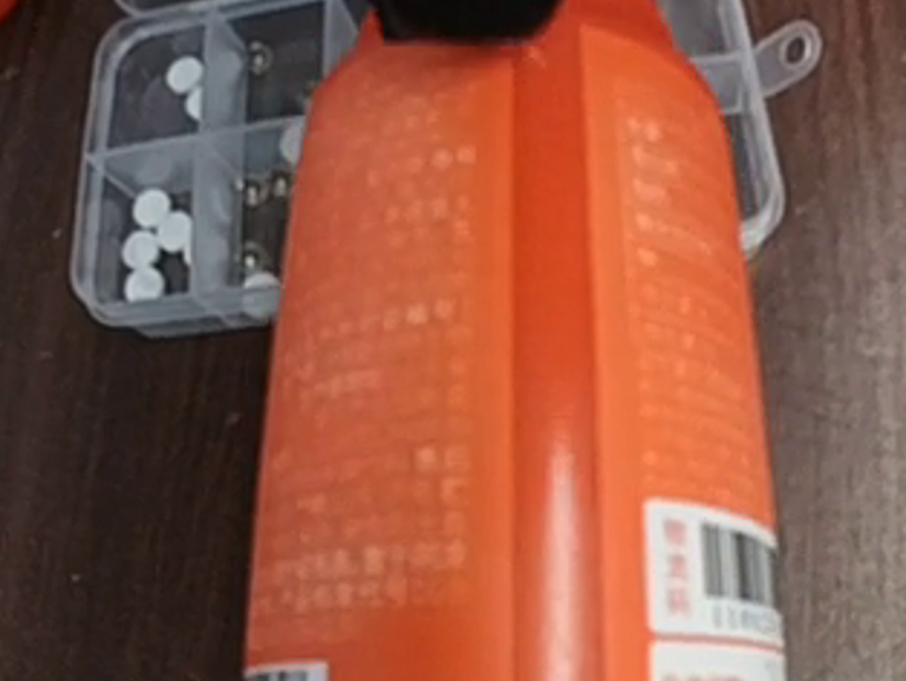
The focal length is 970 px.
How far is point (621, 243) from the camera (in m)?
0.090
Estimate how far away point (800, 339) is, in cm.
16.3
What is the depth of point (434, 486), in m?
0.076
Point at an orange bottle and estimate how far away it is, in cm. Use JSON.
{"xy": [517, 636], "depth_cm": 6.9}
